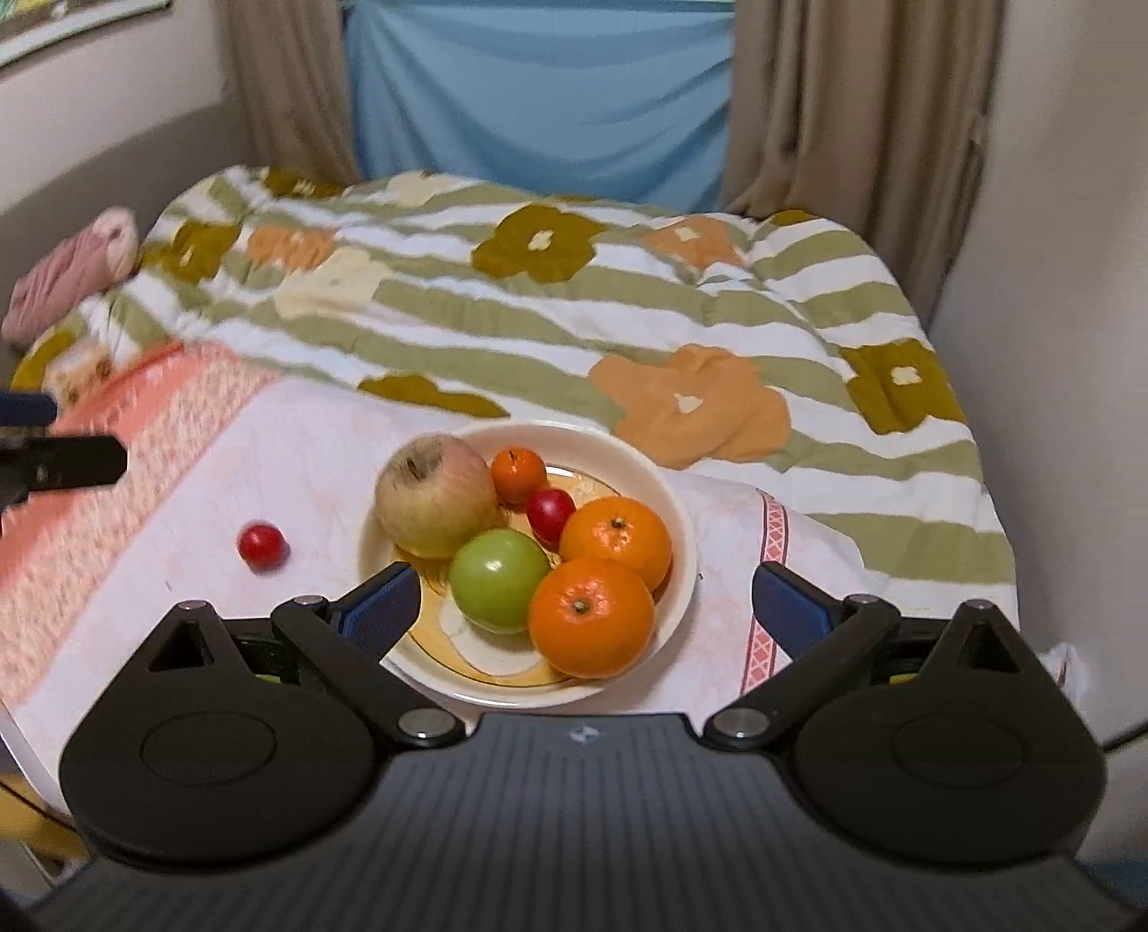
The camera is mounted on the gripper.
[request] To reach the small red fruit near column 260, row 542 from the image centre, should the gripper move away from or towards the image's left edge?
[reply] towards
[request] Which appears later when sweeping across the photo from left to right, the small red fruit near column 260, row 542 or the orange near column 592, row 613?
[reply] the orange
